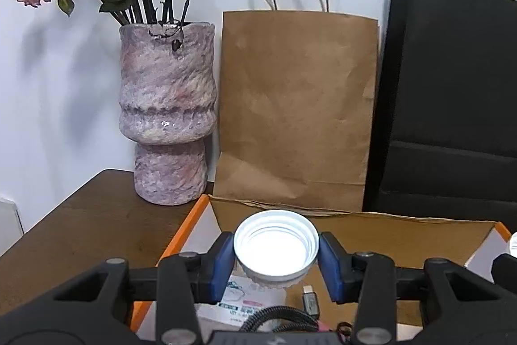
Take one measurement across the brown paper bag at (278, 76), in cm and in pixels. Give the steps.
Actual size ≈ 20.5 cm
Opposite edges: (221, 72), (374, 84)
Size in the image = √((374 − 221)² + (84 − 72)²) = 153 px
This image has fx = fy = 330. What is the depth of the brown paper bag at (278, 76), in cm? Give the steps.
Depth = focal length × actual size ÷ size in the image = 330 × 20.5 ÷ 153 = 44.2 cm
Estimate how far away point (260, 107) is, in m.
0.433
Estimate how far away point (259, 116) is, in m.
0.437
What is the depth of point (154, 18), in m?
0.373
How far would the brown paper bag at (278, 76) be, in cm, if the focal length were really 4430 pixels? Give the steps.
Depth = focal length × actual size ÷ size in the image = 4430 × 20.5 ÷ 153 = 593.6 cm
